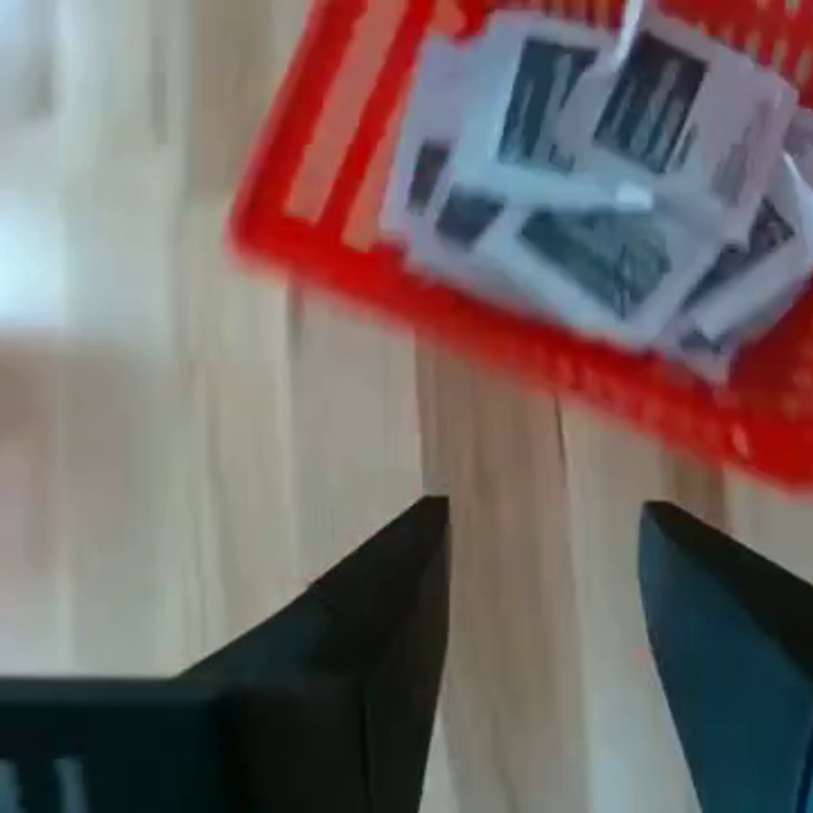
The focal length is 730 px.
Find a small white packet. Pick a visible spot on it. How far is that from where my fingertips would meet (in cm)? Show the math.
Where the fingertips would meet: pixel (559, 540), depth ~ 11.0 cm
Small white packet: pixel (674, 123), depth ~ 19.0 cm
Forward = object depth - fingertip depth = 19.0 - 11.0 = 8.0 cm
Right of the fingertips ~ 3.7 cm
Down from the fingertips ~ -9.5 cm
Total distance = sqrt(forward**2 + right**2 + down**2) = sqrt(8.0**2 + 3.7**2 + (-9.5)**2) = 13.0 cm
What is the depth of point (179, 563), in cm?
24.6
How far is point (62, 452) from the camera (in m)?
0.263
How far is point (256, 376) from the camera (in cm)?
24.5
